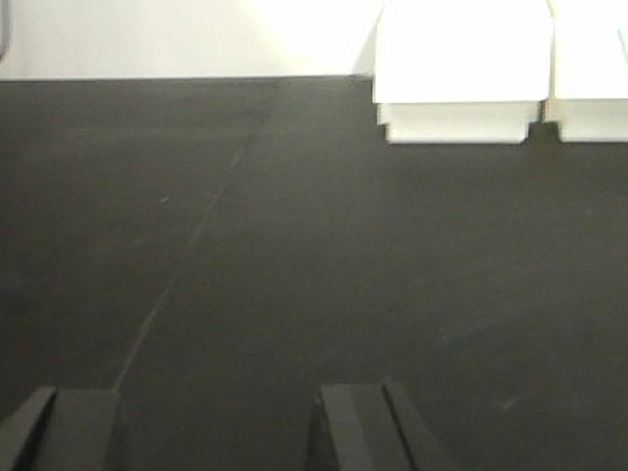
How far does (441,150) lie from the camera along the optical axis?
2.477 ft

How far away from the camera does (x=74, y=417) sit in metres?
0.105

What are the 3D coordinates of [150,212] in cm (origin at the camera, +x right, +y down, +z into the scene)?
(-14.4, -2.0, 67.2)

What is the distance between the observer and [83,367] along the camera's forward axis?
48.9 cm

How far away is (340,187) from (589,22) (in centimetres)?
27.7

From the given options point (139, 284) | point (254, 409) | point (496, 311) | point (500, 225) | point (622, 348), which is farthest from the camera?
point (500, 225)

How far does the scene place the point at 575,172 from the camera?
27.50 inches

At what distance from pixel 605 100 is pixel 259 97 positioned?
37.1cm

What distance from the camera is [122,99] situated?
941 millimetres

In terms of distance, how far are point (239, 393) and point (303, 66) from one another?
22.81 inches

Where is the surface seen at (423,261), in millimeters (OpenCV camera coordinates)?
(80, 19, 582)

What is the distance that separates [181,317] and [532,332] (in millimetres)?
228

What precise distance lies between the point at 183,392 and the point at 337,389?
36.7 cm

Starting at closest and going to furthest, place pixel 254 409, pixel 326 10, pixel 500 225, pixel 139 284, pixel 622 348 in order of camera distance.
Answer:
1. pixel 254 409
2. pixel 622 348
3. pixel 139 284
4. pixel 500 225
5. pixel 326 10

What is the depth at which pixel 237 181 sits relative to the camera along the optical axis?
71.8 cm

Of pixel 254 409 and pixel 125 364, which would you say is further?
pixel 125 364

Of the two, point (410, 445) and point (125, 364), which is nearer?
point (410, 445)

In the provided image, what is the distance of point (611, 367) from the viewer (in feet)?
1.539

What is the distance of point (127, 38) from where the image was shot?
961 mm

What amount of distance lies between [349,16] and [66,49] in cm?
36.4

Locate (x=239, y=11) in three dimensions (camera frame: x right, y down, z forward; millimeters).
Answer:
(-90, -271, 934)

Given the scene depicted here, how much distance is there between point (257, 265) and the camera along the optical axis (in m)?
0.585

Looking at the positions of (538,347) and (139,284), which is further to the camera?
(139,284)
